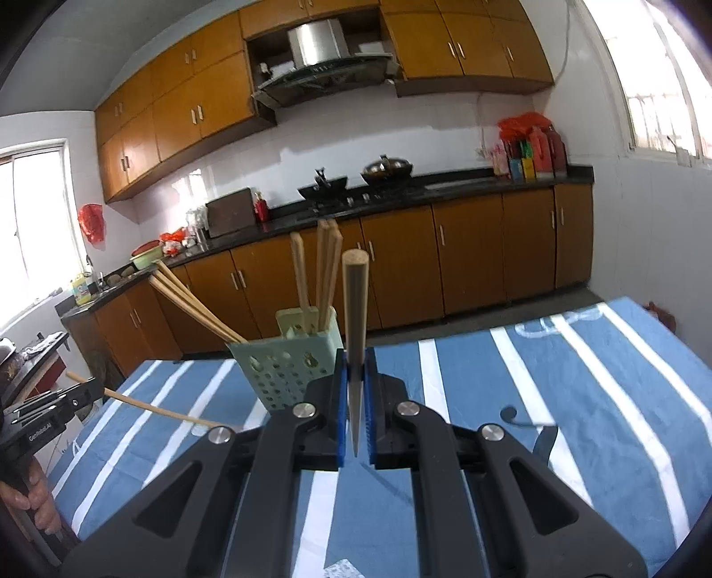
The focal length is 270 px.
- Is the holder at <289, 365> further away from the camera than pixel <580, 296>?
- no
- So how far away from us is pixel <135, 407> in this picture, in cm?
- Around 39.9 centimeters.
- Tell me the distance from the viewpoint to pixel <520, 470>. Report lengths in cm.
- About 4.6 centimeters from the camera.
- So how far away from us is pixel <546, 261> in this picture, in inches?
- Roughly 54.5 inches from the viewpoint.
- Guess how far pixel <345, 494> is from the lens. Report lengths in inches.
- Around 9.1 inches.
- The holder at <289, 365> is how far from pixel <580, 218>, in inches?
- I get 73.1 inches.
